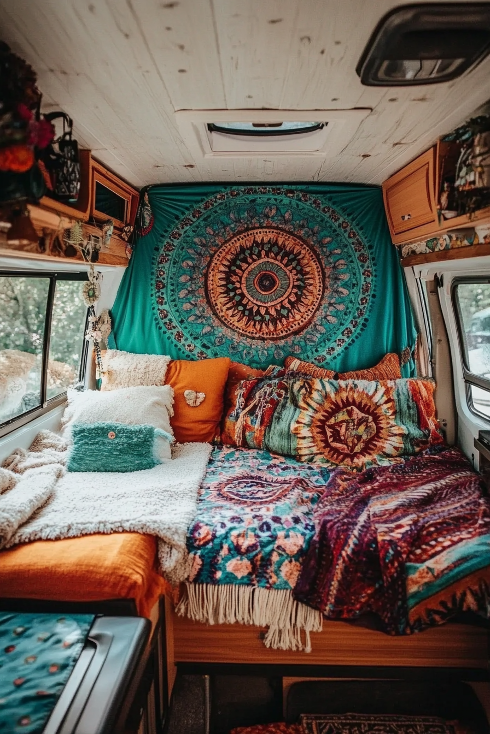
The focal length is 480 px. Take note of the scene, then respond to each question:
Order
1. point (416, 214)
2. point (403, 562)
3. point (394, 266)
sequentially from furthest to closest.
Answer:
point (394, 266) > point (416, 214) > point (403, 562)

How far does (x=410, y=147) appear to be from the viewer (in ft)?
7.42

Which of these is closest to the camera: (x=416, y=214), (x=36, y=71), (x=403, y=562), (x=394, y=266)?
(x=36, y=71)

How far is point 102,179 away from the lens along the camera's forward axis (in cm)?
245

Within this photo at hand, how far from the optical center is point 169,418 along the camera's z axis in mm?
2938

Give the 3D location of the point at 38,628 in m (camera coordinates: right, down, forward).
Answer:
(-0.60, 0.77, 1.40)

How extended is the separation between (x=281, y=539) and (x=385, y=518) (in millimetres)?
467

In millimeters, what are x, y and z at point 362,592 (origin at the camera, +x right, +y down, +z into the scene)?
(467, 894, 1894)

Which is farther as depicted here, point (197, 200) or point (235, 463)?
point (197, 200)

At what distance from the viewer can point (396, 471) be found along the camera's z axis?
8.30ft

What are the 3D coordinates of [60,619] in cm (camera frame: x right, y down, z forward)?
(-55, 76, 143)

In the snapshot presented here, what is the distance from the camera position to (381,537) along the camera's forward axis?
193 cm

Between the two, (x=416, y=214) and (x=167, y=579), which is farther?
(x=416, y=214)

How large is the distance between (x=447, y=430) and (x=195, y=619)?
6.01 ft

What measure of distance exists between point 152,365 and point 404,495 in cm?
167

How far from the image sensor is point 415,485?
234cm

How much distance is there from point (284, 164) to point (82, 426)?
5.96ft

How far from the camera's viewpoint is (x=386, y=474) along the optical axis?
8.19 ft

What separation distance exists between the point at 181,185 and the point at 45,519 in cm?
223

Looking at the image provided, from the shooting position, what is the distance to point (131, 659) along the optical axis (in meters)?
1.26

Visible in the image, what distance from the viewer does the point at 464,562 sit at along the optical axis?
1.84m

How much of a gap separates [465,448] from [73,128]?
8.45ft

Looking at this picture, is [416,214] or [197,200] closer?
[416,214]
